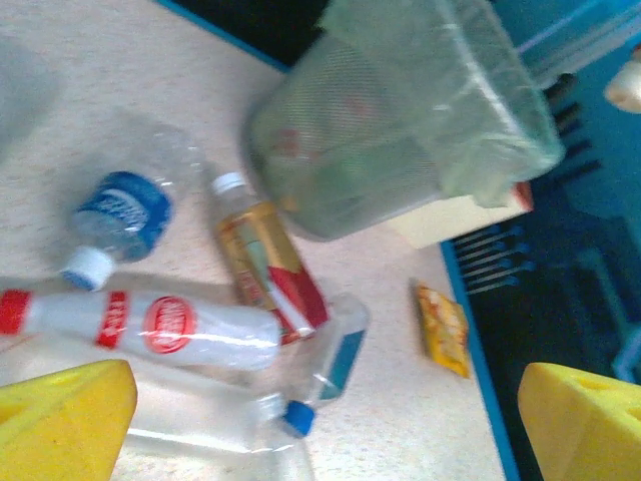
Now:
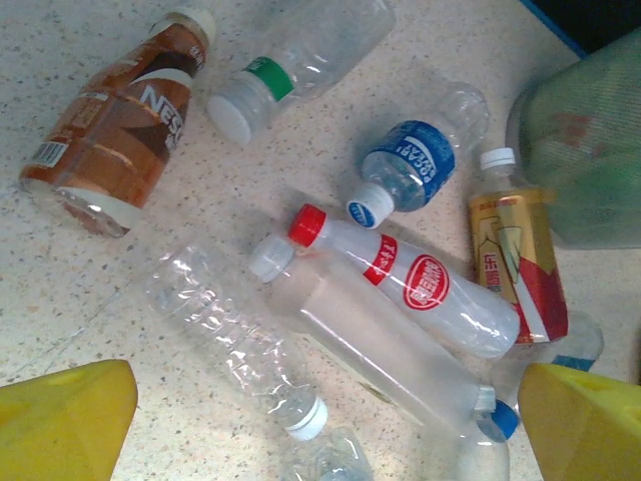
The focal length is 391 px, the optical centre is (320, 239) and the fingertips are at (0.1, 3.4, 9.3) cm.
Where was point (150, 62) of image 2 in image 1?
out of view
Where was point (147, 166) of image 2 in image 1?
out of view
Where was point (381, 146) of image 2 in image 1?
[81, 206]
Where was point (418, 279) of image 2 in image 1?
[159, 323]
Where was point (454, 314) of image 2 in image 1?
[210, 342]
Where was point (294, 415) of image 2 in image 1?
out of view
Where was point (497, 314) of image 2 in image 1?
[255, 325]
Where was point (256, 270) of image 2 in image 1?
out of view
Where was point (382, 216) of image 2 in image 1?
[104, 275]
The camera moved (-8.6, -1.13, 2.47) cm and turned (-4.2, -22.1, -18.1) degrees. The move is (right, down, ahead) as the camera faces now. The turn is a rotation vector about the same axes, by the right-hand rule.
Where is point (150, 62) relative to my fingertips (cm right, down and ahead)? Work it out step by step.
Same point in image 1: out of view, so can't triangulate
Depth by eye: about 22.3 cm
Right of the camera = (x - centre x) * depth / focal length = (150 - 320) * 22.3 / 391 = -9.7 cm
Down from the camera = (y - centre y) * depth / focal length = (62 - 239) * 22.3 / 391 = -10.1 cm
From the fingertips = (right, down, depth) - fingertips = (-9.7, -10.1, 22.3) - (0.1, 3.4, 9.3) = (-9.8, -13.5, 13.0) cm
Between the fingers? no
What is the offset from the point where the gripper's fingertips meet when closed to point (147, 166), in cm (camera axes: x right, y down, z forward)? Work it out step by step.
Same point in image 1: out of view, so can't triangulate
Depth by eye: about 21.0 cm
Right of the camera = (x - centre x) * depth / focal length = (147 - 320) * 21.0 / 391 = -9.3 cm
Down from the camera = (y - centre y) * depth / focal length = (166 - 239) * 21.0 / 391 = -3.9 cm
From the fingertips = (right, down, depth) - fingertips = (-9.3, -3.9, 21.0) - (0.1, 3.4, 9.3) = (-9.4, -7.3, 11.7) cm
Between the fingers? no
